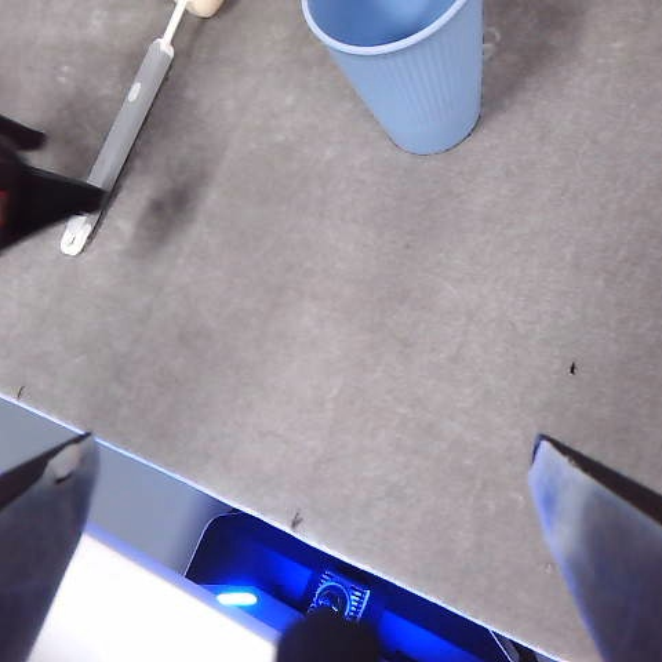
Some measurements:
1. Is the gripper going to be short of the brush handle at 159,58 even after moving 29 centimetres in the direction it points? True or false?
true
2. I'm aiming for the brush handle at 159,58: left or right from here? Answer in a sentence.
The side of the gripper that the brush handle at 159,58 is on is the left.
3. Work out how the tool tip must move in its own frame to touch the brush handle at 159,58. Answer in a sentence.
In gripper coordinates, the offset from the fingertips to the brush handle at 159,58 is 11.4 centimetres to the left, 9.1 centimetres up and 37.5 centimetres forward.
